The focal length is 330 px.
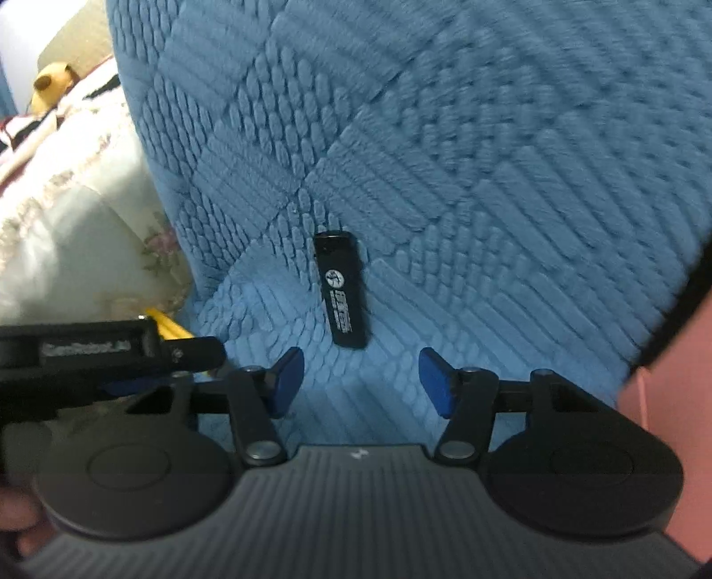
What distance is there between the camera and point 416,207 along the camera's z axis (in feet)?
0.48

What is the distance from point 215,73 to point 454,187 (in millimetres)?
128

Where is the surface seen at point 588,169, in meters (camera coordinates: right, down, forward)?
(0.088, -0.041, 0.099)

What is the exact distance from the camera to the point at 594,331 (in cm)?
14.2

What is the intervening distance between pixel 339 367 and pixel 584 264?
16.2cm

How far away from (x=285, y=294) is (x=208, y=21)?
17.7cm

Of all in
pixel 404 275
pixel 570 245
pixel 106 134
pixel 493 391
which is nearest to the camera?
pixel 493 391

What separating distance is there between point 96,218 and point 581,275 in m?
0.30

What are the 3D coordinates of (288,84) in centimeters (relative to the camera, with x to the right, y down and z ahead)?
(-3.2, -8.4, 12.3)

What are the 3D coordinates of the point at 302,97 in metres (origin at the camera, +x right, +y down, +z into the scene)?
(-0.026, -0.078, 0.126)

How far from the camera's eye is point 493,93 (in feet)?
0.32

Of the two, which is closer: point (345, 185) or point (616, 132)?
point (616, 132)

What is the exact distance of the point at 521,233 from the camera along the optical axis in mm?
131

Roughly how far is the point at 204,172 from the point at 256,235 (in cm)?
5.3

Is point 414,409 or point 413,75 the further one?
point 414,409

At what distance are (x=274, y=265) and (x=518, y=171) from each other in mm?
156

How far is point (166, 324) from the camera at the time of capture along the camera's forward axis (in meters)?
0.23

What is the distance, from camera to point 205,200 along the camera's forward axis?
0.621 ft

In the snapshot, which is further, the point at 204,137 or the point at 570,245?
the point at 204,137

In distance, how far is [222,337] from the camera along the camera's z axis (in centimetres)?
23.4

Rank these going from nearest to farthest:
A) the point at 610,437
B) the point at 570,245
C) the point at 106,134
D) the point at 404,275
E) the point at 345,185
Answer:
the point at 610,437, the point at 570,245, the point at 345,185, the point at 404,275, the point at 106,134

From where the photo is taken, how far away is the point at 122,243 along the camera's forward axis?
0.657 ft

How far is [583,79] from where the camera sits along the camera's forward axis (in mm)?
78
